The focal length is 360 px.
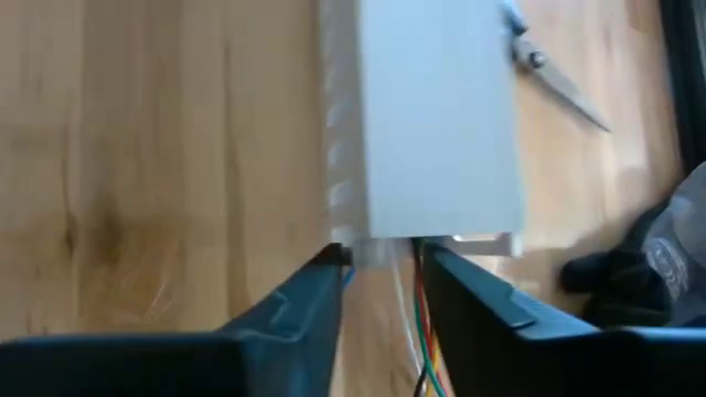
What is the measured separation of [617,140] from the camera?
254 millimetres

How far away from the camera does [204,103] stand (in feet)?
0.42

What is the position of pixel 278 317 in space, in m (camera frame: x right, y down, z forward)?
(-0.013, 0.020, 0.062)

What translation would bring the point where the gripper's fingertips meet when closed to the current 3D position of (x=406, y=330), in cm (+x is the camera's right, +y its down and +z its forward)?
(1.3, 3.9, 4.8)

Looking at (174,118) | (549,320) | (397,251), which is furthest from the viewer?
(174,118)

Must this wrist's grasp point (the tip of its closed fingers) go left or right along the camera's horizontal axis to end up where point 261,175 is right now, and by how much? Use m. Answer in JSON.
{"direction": "left", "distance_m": 0.045}

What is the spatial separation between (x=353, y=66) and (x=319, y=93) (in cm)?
5.0

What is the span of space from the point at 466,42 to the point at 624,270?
17.3cm

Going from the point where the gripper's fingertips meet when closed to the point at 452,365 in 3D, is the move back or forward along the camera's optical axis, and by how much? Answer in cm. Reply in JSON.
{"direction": "back", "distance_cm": 2.6}

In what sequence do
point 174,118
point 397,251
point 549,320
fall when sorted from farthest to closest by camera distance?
point 174,118
point 397,251
point 549,320

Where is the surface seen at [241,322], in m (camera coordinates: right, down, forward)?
(-0.019, 0.021, 0.061)

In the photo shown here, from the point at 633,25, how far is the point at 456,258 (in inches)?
12.53

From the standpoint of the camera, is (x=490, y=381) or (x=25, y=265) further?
(x=25, y=265)

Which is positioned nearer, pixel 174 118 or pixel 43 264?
pixel 43 264

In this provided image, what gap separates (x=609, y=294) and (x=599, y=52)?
0.17m

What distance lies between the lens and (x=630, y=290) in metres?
0.19

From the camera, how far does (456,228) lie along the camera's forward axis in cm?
9.8

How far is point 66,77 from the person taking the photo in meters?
0.11

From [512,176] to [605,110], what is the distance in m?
0.20

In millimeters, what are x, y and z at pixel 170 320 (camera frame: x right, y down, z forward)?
(-60, 40, 117)

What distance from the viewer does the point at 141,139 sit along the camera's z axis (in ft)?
0.39

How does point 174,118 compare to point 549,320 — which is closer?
point 549,320

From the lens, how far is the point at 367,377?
0.15 metres

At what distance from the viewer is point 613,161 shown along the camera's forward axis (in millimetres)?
249

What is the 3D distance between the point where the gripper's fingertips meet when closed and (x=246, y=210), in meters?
0.06

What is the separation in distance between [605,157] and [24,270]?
30.7 centimetres

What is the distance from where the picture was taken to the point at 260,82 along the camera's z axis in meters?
0.14
